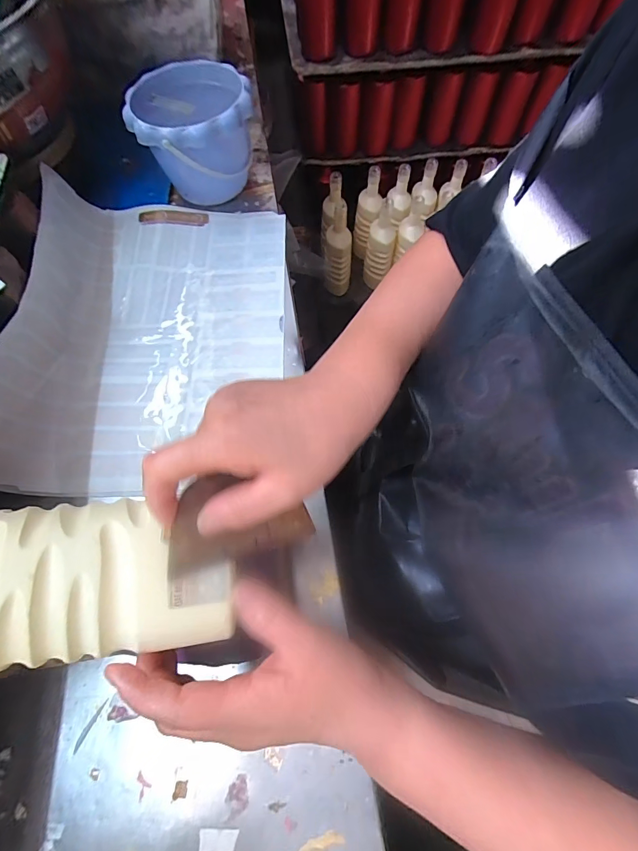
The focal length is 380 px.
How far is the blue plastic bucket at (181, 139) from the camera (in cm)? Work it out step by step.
Endpoints: (196, 59), (196, 205)
Physical size ≈ 19.6 cm
Size in pixels = 205 − 59 = 146 px
Depth = focal length × physical size / size in pixels = 380 × 19.6 / 146 = 51.0 cm
